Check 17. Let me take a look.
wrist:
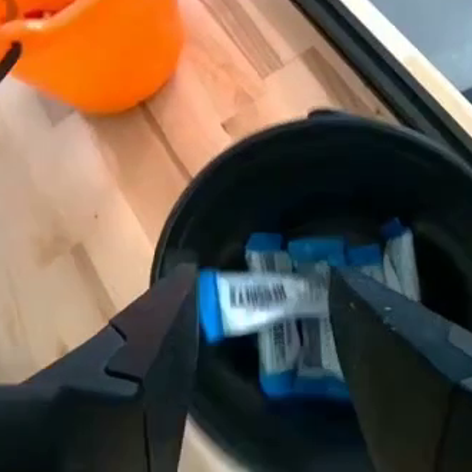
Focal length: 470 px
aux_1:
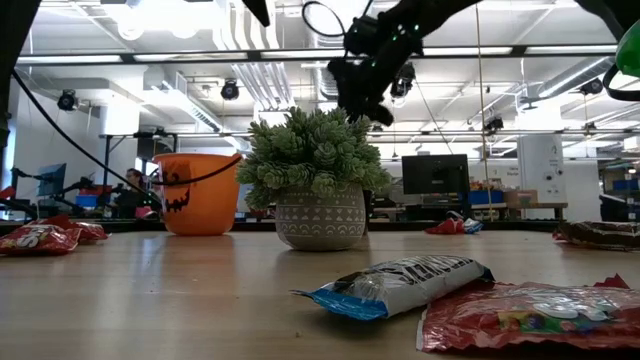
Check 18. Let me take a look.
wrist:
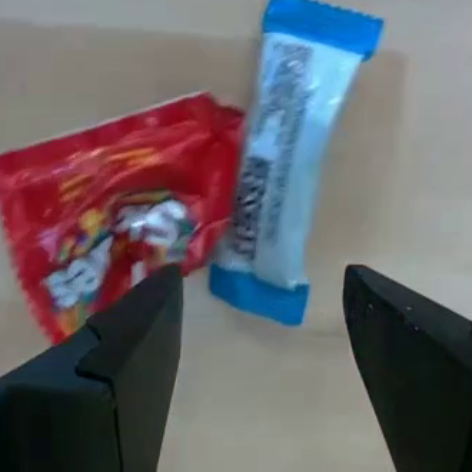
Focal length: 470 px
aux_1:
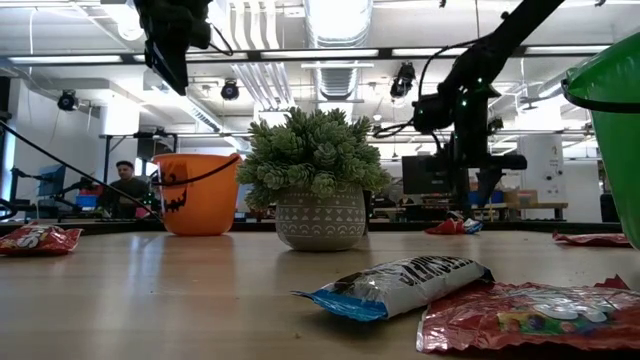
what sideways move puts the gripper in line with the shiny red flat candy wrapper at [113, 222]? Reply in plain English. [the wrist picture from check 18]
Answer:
That's 1.8 inches to the left.
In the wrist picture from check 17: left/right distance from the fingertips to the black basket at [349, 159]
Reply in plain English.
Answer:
My estimate is 1.8 inches to the right.
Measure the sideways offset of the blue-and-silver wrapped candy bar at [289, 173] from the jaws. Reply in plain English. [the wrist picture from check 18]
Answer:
Should be 0.2 inches to the right.
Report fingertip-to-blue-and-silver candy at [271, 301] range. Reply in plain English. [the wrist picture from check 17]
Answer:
The fingertips are 5.3 inches from the blue-and-silver candy at [271, 301].
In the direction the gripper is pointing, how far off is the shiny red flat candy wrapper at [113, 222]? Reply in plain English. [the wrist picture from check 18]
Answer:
1.2 inches forward.
